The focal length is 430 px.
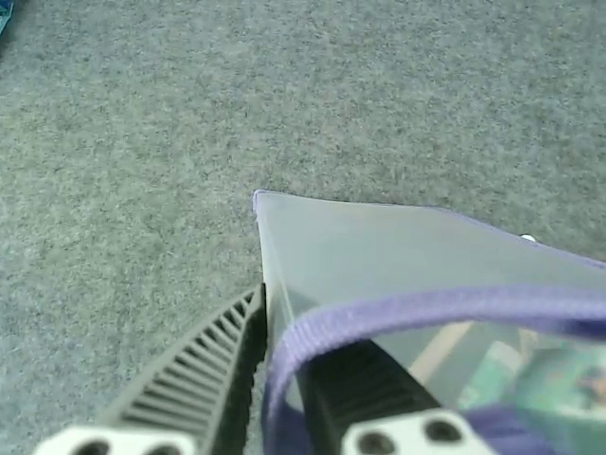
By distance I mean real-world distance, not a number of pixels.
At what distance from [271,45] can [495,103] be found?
19.0cm

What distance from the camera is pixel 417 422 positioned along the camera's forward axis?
0.074 meters

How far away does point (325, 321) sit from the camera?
0.099 metres

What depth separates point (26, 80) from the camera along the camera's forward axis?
335 mm

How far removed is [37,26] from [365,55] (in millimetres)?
276

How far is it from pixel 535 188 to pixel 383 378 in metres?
0.279

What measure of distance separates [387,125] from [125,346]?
0.792 feet

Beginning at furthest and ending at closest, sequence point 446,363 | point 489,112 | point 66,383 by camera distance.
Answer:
point 489,112
point 66,383
point 446,363

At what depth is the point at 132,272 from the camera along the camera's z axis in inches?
10.95

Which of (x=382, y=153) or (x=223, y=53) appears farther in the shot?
(x=223, y=53)

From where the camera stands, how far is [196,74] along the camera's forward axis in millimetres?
344

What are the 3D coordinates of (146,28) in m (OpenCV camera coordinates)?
(-0.130, -0.166, 0.360)

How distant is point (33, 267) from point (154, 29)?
215 millimetres

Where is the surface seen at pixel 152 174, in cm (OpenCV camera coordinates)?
(-10.6, -3.8, 30.6)

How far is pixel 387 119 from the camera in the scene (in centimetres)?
33.5

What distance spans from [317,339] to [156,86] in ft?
0.982

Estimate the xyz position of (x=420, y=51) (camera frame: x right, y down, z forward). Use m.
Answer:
(0.101, -0.149, 0.364)

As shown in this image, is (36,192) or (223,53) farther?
(223,53)

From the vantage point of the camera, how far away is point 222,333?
0.107 m

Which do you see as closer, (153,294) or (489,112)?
(153,294)

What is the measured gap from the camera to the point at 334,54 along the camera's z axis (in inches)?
14.12

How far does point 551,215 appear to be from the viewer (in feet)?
1.010

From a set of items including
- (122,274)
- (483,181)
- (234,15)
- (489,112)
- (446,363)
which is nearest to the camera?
(446,363)
